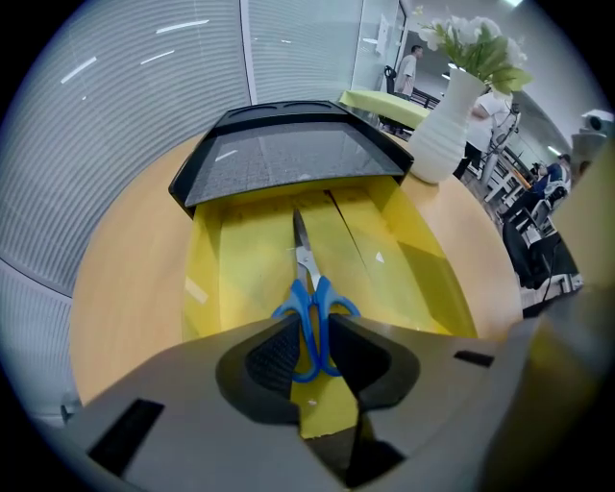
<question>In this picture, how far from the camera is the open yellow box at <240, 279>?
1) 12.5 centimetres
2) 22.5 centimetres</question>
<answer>1</answer>
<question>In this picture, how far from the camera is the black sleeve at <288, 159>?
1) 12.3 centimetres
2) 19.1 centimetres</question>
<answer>1</answer>
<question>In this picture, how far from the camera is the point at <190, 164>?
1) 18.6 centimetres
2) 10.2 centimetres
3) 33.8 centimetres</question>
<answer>2</answer>
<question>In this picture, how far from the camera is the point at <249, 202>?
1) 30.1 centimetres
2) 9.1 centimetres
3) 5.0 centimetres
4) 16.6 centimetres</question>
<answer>4</answer>
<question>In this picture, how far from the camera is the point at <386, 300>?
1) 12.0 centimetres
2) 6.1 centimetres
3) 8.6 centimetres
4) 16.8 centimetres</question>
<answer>1</answer>
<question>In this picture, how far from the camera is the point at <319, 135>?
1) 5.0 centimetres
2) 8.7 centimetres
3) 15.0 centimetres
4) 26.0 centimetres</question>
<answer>3</answer>
